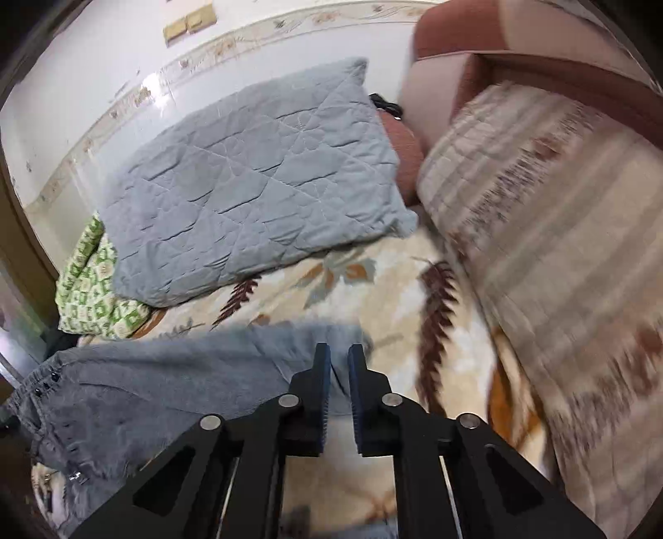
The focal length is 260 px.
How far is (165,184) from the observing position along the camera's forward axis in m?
0.377

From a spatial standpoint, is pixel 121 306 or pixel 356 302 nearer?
pixel 356 302

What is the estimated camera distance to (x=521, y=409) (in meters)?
0.172

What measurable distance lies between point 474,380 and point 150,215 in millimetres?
577

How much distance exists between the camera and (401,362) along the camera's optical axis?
0.272m

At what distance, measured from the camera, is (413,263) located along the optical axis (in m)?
0.380

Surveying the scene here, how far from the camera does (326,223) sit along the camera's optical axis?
0.413m

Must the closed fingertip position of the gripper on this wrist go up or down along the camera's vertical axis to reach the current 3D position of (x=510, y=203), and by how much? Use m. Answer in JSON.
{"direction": "up", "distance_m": 0.133}

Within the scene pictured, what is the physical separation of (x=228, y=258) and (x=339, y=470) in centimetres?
37.2

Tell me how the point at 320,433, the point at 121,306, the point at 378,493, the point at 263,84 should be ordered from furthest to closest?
1. the point at 121,306
2. the point at 263,84
3. the point at 378,493
4. the point at 320,433

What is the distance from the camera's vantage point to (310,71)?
349mm

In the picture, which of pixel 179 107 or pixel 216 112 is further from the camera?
pixel 179 107

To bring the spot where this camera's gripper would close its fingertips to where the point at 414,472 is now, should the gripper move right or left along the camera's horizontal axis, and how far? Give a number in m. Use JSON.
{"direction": "right", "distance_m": 0.018}

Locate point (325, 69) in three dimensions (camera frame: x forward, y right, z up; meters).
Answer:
(0.350, -0.020, 0.398)

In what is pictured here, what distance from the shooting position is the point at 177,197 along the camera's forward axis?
386mm

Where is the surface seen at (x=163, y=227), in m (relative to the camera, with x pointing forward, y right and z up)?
(0.395, -0.326, 0.108)

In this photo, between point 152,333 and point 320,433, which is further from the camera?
point 152,333

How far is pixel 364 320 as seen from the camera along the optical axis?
0.330 m

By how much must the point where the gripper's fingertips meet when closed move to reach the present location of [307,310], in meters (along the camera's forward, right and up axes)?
(0.243, -0.043, -0.002)

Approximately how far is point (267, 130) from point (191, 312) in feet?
1.204

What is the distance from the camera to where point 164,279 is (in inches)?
16.44

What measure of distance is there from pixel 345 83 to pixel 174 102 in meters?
0.571

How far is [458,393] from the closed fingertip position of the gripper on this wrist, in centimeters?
16.9

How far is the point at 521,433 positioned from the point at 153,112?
1.070m

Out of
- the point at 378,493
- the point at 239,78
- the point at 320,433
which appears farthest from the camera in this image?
the point at 239,78

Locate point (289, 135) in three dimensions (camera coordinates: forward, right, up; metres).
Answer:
(0.374, -0.078, 0.250)

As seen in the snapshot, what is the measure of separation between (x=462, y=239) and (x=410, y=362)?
17.8 cm
